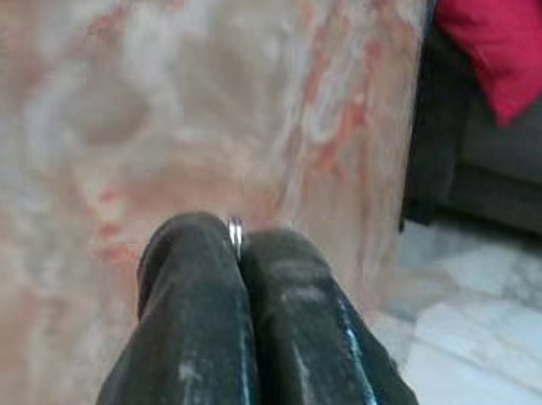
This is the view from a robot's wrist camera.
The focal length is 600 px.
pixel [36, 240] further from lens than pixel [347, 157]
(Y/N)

N.

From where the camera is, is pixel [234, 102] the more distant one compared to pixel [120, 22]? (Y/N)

Y.

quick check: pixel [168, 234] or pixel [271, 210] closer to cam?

Pixel [168, 234].

